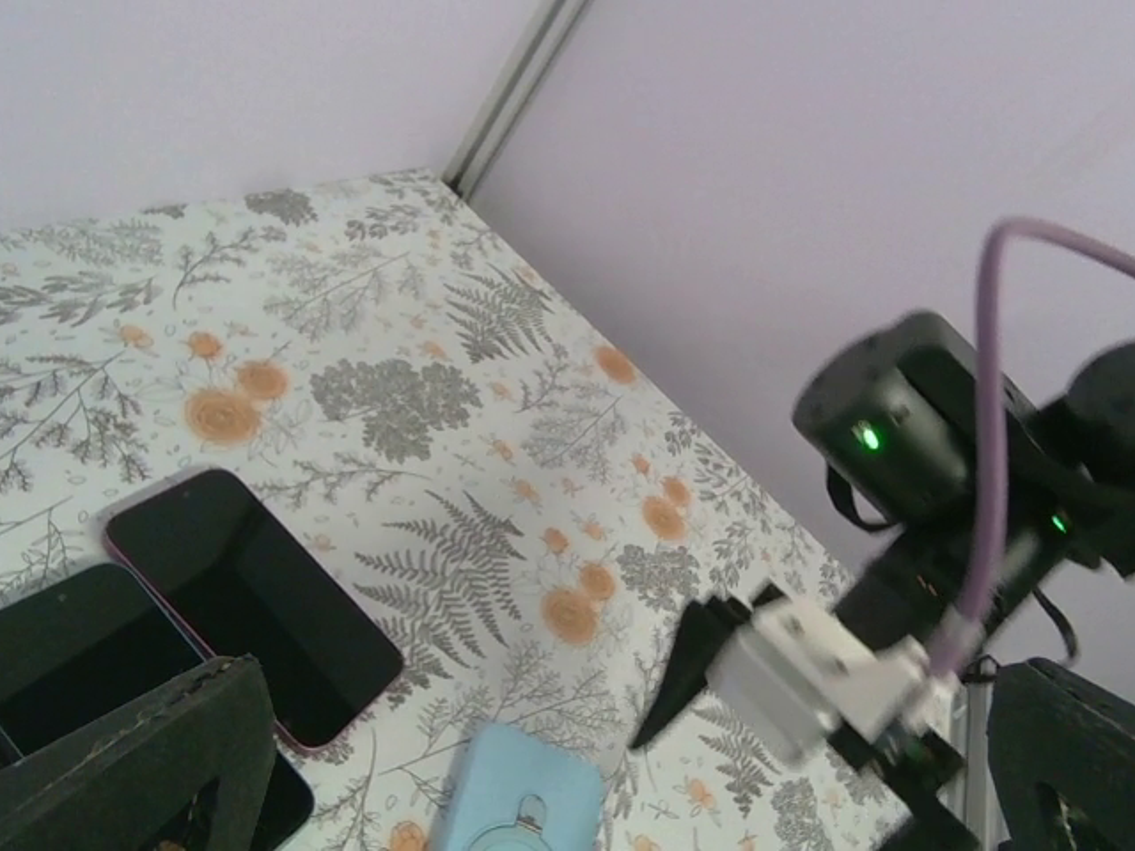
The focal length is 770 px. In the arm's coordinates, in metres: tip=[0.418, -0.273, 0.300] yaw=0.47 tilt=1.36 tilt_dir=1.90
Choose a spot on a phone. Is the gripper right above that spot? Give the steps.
Phone: at (261, 603)
Going straight down, the gripper lands: below the image
Error right in the image ≈ -0.032 m
Error up in the image ≈ 0.176 m
Image right, in the arm's axes = (cos(yaw), sin(yaw)) = (cos(0.47), sin(0.47)) = (0.892, 0.453)
Image up, in the arm's axes = (-sin(yaw), cos(yaw)) = (-0.453, 0.892)
Move = error right * image right + error up * image up = -0.032 * (0.892, 0.453) + 0.176 * (-0.453, 0.892) = (-0.108, 0.142) m
New position = tip + move = (0.418, -0.273) + (-0.108, 0.142) = (0.310, -0.131) m
Length of the move = sqrt((-0.108)^2 + 0.142^2) = 0.178 m
Lined up (within 0.02 m)? 0.178 >= 0.02, so no
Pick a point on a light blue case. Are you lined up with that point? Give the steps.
Light blue case: at (527, 798)
Going straight down, the gripper lands: below the image
Error right in the image ≈ 0.122 m
Error up in the image ≈ 0.124 m
Image right, in the arm's axes = (cos(yaw), sin(yaw)) = (cos(0.47), sin(0.47)) = (0.892, 0.453)
Image up, in the arm's axes = (-sin(yaw), cos(yaw)) = (-0.453, 0.892)
Move = error right * image right + error up * image up = 0.122 * (0.892, 0.453) + 0.124 * (-0.453, 0.892) = (0.053, 0.166) m
New position = tip + move = (0.418, -0.273) + (0.053, 0.166) = (0.471, -0.107) m
Length of the move = sqrt(0.053^2 + 0.166^2) = 0.174 m
Lined up (within 0.02 m)? 0.174 >= 0.02, so no
